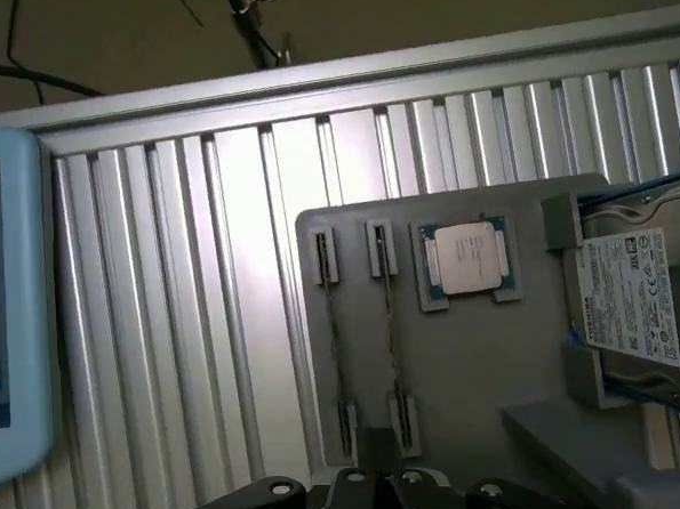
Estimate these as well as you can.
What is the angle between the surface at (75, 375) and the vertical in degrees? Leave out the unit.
90
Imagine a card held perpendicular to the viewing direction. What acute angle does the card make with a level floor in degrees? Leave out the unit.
4
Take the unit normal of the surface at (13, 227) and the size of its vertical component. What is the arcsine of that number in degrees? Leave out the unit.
87
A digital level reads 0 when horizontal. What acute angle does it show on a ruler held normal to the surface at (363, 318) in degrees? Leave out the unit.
89
